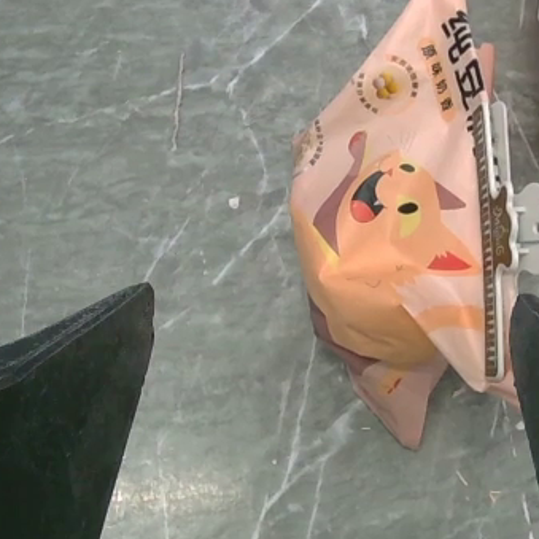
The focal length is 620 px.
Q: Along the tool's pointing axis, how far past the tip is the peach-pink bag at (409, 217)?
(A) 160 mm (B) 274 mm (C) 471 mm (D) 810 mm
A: A
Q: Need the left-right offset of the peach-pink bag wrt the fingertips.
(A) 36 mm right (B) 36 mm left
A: A
